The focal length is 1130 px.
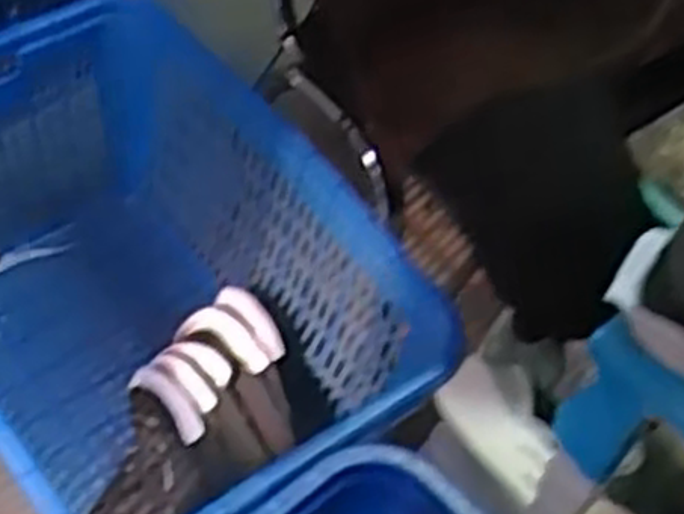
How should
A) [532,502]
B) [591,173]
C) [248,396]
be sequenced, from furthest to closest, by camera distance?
[248,396] > [591,173] > [532,502]

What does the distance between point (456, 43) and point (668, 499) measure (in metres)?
0.671

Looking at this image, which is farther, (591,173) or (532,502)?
(591,173)

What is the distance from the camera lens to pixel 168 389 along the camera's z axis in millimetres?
1462

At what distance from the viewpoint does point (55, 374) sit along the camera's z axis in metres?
1.614

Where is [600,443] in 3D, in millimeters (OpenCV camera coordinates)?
(210, 153, 940)

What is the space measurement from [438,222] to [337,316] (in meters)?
0.379

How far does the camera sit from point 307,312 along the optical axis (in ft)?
5.205

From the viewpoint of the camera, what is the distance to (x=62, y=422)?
1571mm

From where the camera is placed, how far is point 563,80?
4.156ft

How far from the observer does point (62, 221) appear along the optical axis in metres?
1.723

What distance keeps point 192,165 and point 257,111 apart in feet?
0.611

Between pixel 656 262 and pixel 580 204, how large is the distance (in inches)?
19.19

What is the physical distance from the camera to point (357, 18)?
4.992ft

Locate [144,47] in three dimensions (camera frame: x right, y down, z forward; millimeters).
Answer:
(-281, -296, 1585)

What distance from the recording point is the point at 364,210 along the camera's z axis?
145.8cm

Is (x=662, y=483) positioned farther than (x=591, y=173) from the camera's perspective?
Yes

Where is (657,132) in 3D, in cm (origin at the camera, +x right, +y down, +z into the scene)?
(38.8, -15.4, 143.0)

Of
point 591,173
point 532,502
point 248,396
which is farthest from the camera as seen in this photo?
point 248,396

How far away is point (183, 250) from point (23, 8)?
429mm

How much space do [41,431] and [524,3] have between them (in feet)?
2.850

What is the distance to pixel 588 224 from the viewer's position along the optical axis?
1381mm
